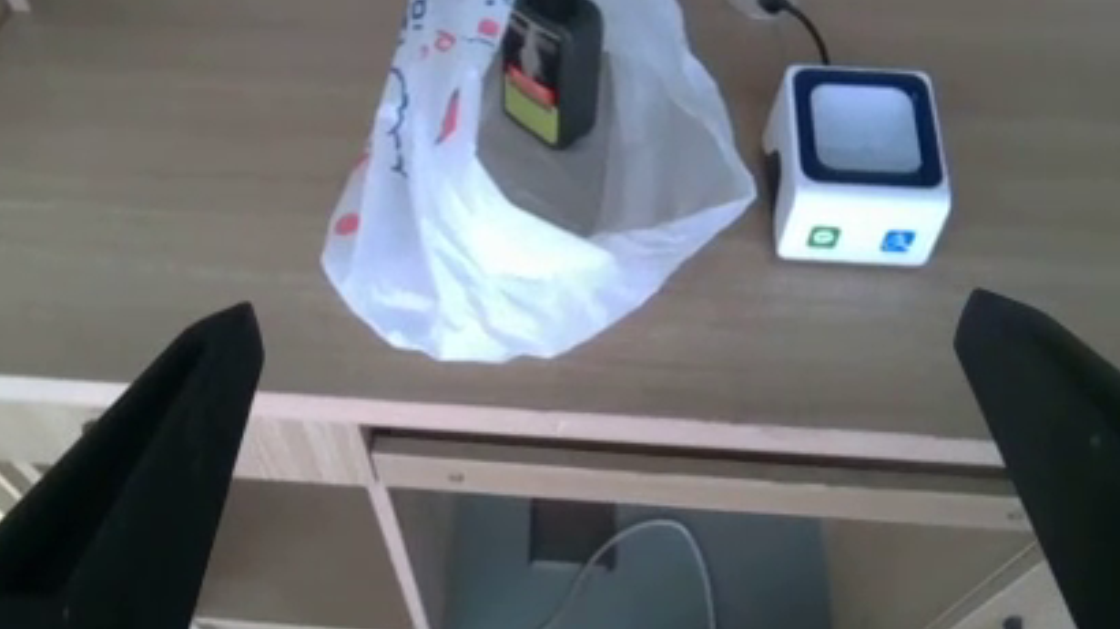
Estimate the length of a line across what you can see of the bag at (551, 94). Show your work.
Real size ≈ 23.0 cm
Edge pixels: (345, 189), (683, 34)
Size in the image = √((683 - 345)² + (189 - 34)²) = 372 px
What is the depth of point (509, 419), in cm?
48.6
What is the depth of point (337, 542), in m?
1.047
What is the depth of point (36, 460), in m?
0.621
